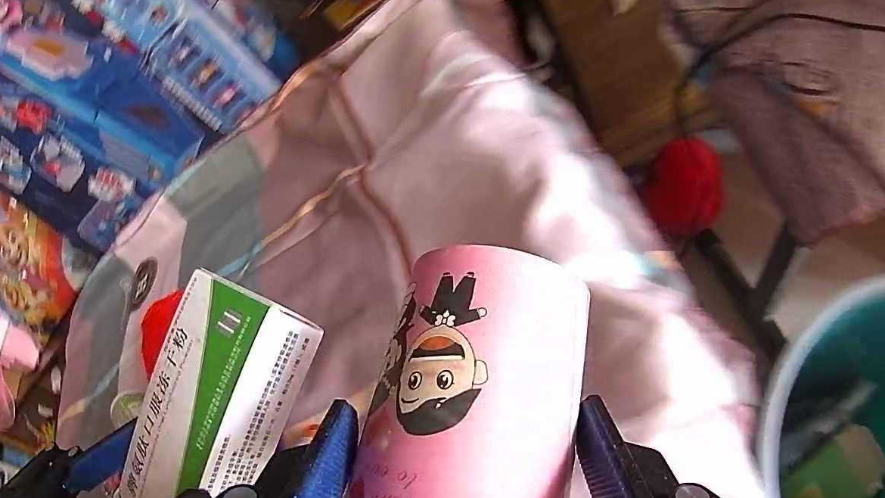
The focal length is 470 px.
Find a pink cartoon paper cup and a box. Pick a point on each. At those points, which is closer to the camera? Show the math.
Pink cartoon paper cup: pixel (473, 409), depth ≈ 9.6 cm
Box: pixel (223, 378), depth ≈ 15.5 cm
Depths: 9.6 < 15.5
Answer: pink cartoon paper cup
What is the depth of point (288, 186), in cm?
45.3
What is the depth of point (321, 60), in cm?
44.6
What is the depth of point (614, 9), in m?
0.483
